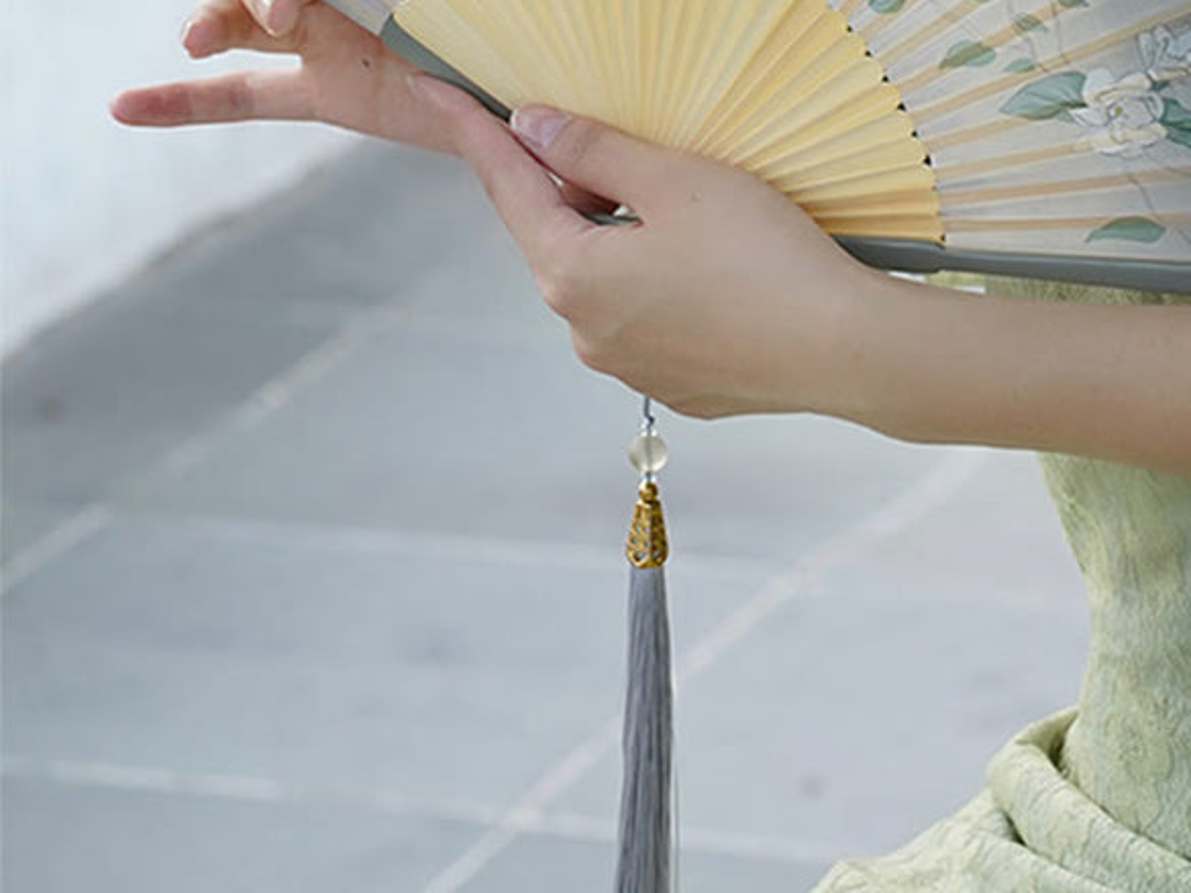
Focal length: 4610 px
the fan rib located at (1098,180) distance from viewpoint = 1.35 meters
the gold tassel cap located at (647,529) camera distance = 1.46 meters
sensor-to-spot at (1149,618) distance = 1.37 meters
